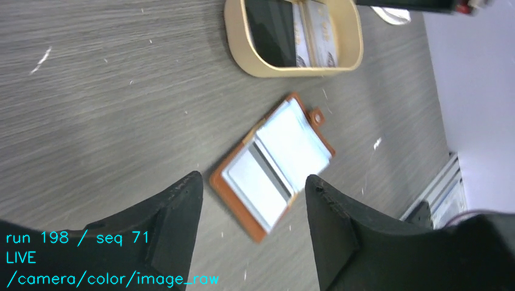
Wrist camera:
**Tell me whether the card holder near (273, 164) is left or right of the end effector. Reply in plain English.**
For the card holder near (273, 164), it's right.

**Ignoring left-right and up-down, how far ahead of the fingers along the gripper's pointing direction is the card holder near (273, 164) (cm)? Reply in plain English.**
That'd be 9.6 centimetres.

